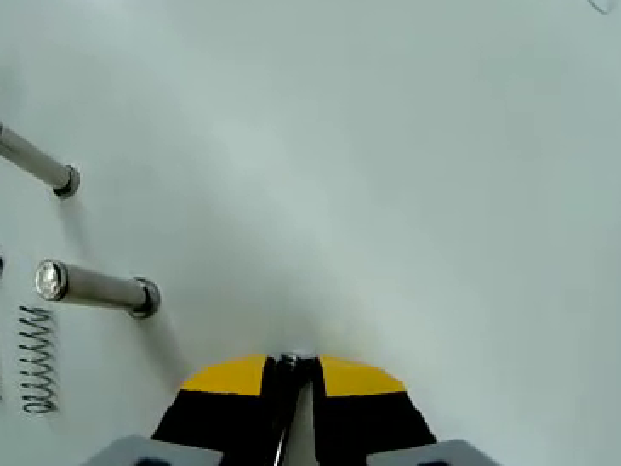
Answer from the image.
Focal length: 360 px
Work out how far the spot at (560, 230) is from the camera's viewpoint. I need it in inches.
5.4
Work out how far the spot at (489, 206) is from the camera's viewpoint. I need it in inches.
5.5
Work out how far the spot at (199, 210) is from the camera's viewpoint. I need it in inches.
5.7
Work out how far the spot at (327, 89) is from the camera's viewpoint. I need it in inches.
6.1
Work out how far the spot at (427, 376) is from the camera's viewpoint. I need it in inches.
5.0
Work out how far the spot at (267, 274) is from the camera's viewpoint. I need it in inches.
5.4
